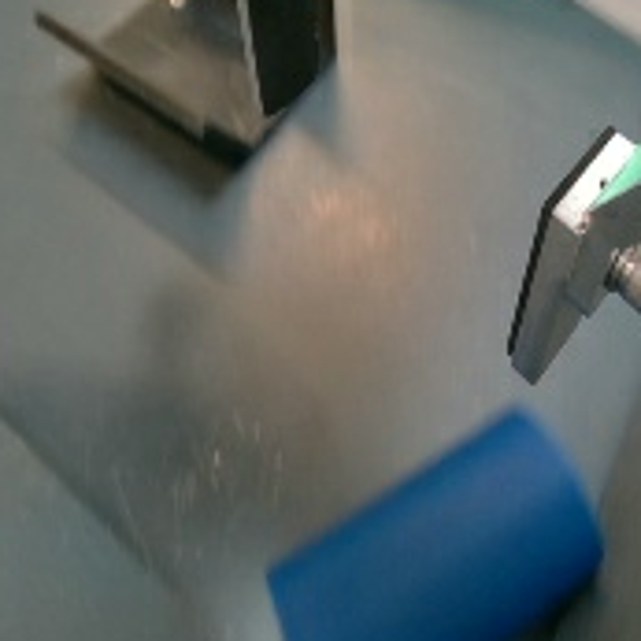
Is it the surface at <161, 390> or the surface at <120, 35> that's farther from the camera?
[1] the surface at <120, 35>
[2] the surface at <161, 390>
[1] the surface at <120, 35>
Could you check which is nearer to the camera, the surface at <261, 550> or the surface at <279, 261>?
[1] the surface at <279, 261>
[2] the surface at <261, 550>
[2] the surface at <261, 550>
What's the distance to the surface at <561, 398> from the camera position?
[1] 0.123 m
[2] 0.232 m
[2] 0.232 m
